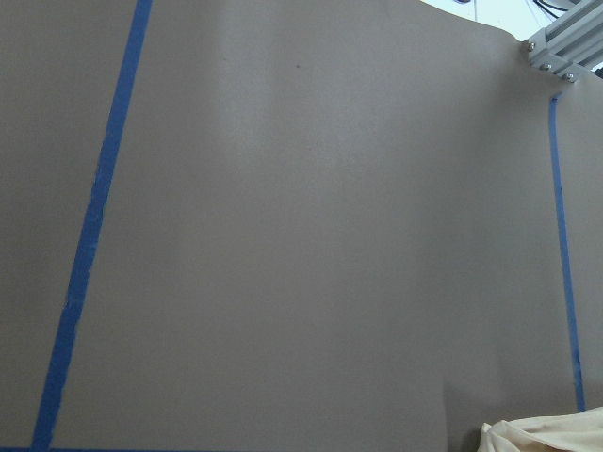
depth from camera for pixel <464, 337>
341 mm
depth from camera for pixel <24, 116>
265 mm
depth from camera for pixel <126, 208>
273 mm
